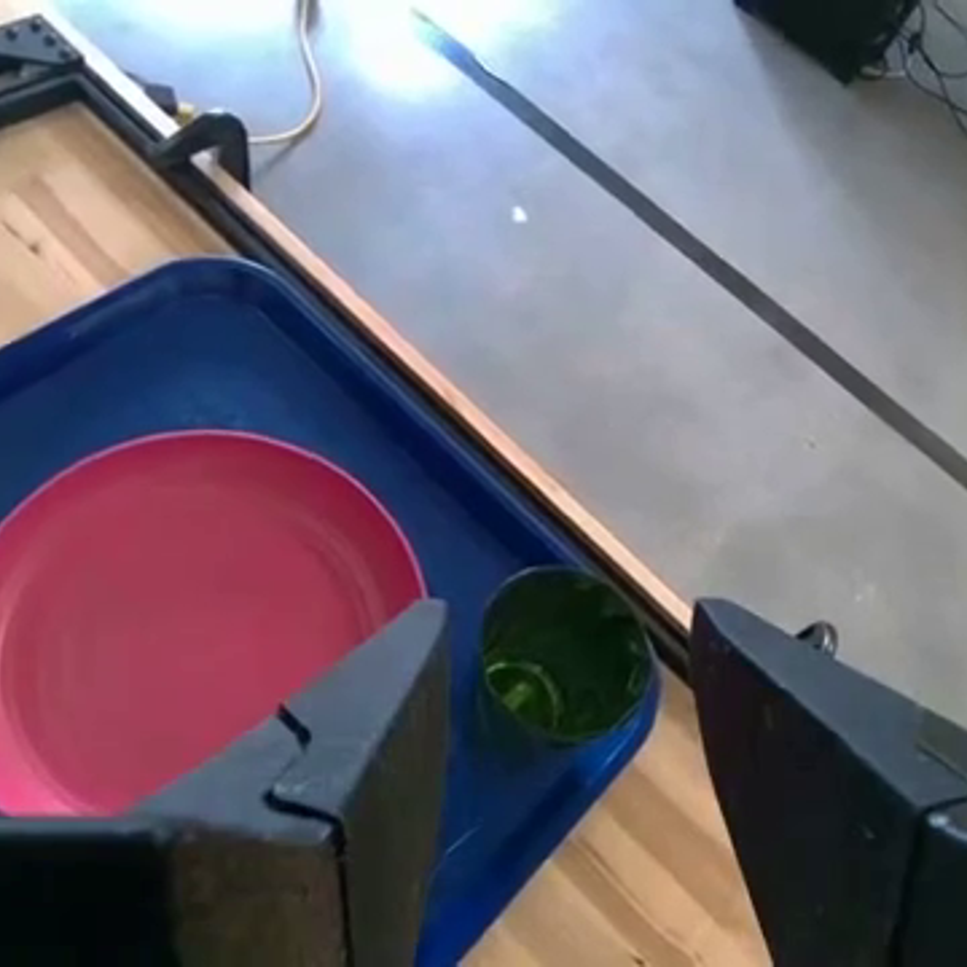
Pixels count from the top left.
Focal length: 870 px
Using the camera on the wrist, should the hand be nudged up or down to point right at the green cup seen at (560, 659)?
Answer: Down
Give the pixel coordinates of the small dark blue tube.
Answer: Can't see any small dark blue tube
